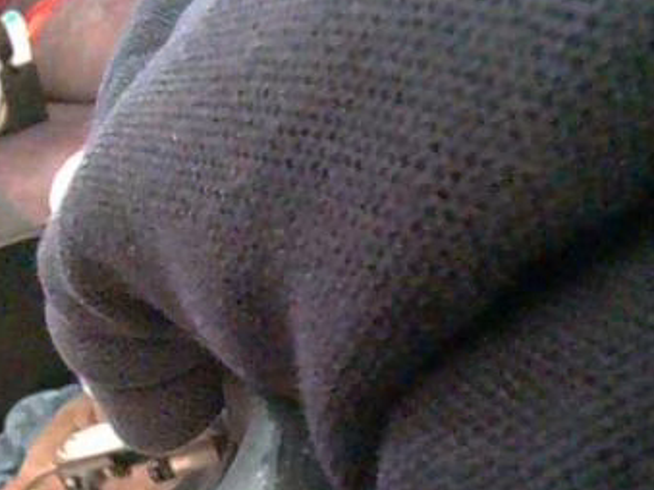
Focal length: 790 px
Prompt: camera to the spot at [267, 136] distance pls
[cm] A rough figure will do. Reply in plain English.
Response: From the viewpoint of this photo, the spot at [267, 136] is 6 cm away.

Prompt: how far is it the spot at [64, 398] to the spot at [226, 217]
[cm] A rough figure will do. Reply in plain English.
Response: The direct distance between the spot at [64, 398] and the spot at [226, 217] works out to 63 cm.

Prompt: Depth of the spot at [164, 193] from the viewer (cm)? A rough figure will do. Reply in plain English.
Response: In this image, the depth of the spot at [164, 193] is roughly 7 cm.

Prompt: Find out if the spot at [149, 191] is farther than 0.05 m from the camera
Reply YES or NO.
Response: YES

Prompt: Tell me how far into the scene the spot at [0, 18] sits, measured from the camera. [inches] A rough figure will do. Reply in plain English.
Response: The spot at [0, 18] is at a depth of 38 in.

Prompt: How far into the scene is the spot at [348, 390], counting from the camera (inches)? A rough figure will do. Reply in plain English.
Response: From where the picture was taken, the spot at [348, 390] is about 2 in away.

